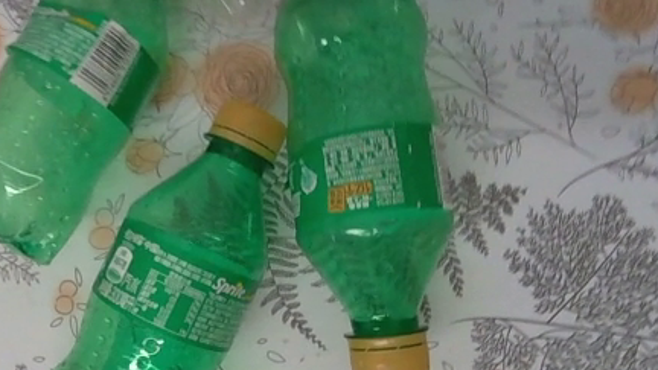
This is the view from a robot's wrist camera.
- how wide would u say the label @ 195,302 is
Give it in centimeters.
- About 2.7 centimeters
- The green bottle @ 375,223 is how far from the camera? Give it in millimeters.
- About 212 millimeters
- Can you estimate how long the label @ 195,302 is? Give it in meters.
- About 0.056 meters
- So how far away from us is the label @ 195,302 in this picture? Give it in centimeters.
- About 21.9 centimeters
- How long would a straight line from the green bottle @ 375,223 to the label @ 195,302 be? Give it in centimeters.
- About 7.1 centimeters
